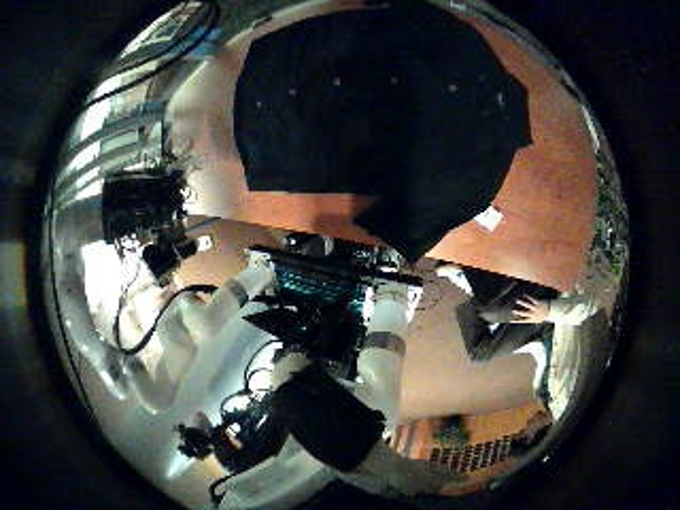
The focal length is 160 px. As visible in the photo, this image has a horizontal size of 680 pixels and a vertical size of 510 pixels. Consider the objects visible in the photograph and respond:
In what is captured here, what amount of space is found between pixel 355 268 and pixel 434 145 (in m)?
0.338

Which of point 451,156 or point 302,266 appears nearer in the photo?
point 451,156

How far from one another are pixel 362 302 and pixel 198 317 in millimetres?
467

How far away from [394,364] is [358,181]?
340 mm

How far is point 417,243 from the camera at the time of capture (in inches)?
10.48

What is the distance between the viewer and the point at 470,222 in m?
0.219

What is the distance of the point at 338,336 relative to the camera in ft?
1.576

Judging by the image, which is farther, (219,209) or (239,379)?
(239,379)

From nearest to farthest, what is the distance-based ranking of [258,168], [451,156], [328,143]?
1. [451,156]
2. [328,143]
3. [258,168]

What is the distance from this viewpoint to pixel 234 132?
0.293 metres

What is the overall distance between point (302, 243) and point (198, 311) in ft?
1.262

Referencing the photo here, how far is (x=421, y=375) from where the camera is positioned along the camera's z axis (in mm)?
1602

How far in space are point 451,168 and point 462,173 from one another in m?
0.019

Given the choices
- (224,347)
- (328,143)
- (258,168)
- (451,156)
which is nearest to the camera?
(451,156)

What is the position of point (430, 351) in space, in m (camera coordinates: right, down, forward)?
(1.039, 1.089, 1.384)

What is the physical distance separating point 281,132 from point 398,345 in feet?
1.576

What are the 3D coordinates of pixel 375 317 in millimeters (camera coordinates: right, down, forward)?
(97, 159, 358)

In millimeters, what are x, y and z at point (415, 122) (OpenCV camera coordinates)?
(123, -195, 183)

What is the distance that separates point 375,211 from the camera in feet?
0.909

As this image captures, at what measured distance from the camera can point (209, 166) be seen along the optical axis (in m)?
0.393

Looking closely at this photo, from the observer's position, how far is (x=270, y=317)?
53.5cm

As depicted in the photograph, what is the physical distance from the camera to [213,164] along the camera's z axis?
0.382 m
